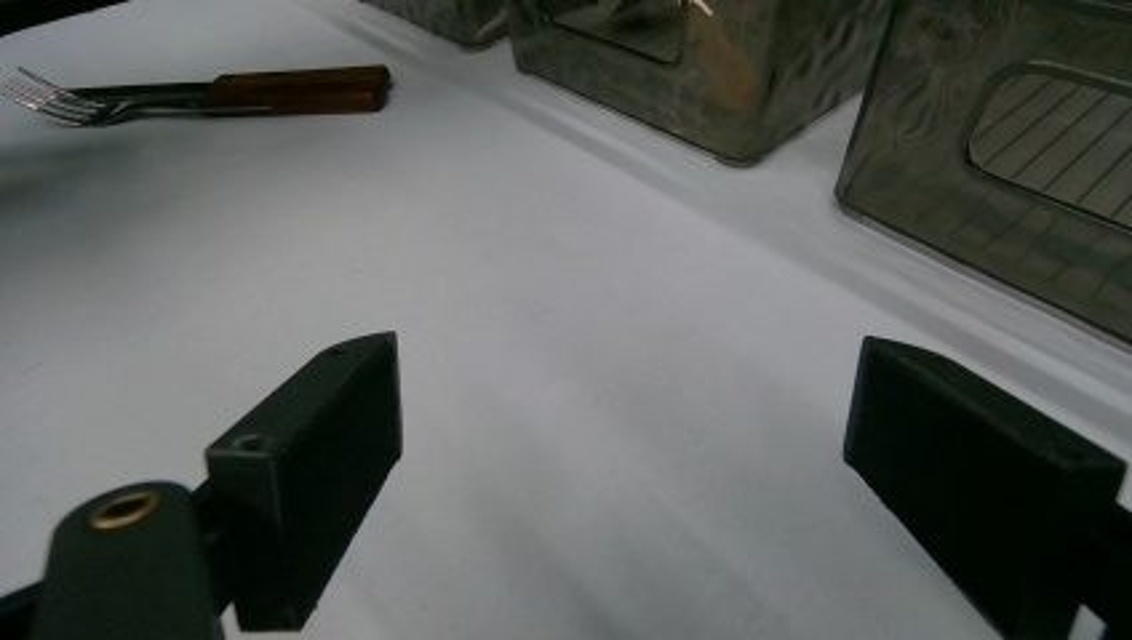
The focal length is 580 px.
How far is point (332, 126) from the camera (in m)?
0.281
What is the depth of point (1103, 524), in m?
0.062
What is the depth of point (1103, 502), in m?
0.062
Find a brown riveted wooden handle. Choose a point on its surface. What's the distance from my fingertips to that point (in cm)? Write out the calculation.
Where the fingertips would meet: pixel (611, 354), depth: about 11.2 cm
Brown riveted wooden handle: pixel (348, 89), depth: about 28.6 cm
Ahead = object depth - fingertip depth = 28.6 - 11.2 = 17.4 cm
Right of the fingertips: about -11.6 cm
Down from the fingertips: about -12.1 cm
Straight-line distance = sqrt(ahead^2 + right^2 + down^2) = sqrt(17.4^2 + (-11.6)^2 + (-12.1)^2) = 24.2 cm
